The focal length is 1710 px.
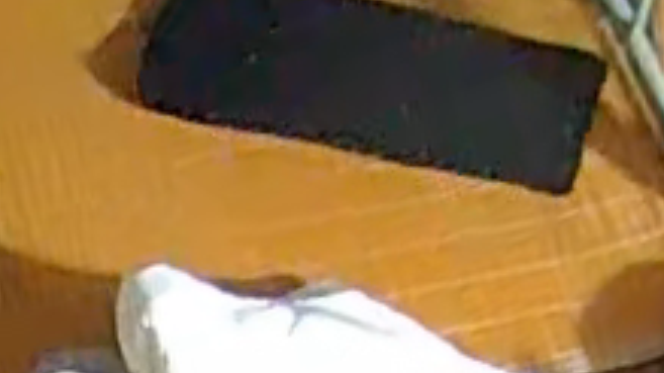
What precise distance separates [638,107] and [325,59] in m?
0.301

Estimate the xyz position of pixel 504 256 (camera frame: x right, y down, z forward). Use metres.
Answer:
(0.158, 0.064, 1.566)

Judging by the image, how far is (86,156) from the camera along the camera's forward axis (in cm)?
163.7

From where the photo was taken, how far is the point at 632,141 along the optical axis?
1596 mm

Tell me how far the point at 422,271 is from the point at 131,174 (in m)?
0.293

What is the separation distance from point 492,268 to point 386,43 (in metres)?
0.254

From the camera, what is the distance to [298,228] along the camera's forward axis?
62.70 inches

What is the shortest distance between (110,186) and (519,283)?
15.56 inches

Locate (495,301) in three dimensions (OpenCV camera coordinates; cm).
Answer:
(14.9, 10.5, 156.1)

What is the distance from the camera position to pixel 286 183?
63.45 inches

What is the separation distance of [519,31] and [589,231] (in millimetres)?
219

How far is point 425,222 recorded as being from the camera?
1584 millimetres

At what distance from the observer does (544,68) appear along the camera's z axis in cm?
163.1

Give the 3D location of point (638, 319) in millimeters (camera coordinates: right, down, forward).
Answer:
(275, 120, 1540)

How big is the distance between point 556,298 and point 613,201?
10.4 cm

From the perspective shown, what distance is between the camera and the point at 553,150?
5.216ft

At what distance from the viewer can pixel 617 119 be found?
62.79 inches

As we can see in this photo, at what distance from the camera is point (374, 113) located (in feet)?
5.357
